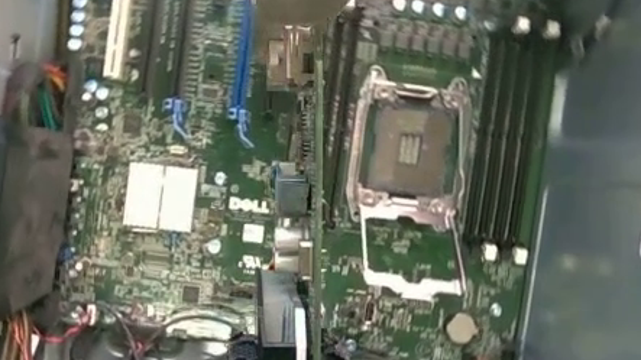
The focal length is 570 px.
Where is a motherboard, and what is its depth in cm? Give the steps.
Position in the image: (197, 181)
Opposite edges: (80, 89), (545, 136)
Span in the image = sqrt((545 - 80)**2 + (136 - 89)**2) = 467 px
Real span ~ 30.7 cm
Depth = focal length * real span / span in the image = 570 * 30.7 / 467 = 37.5 cm
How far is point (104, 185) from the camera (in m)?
0.372
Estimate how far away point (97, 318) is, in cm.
37.3
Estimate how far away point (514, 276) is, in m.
0.381
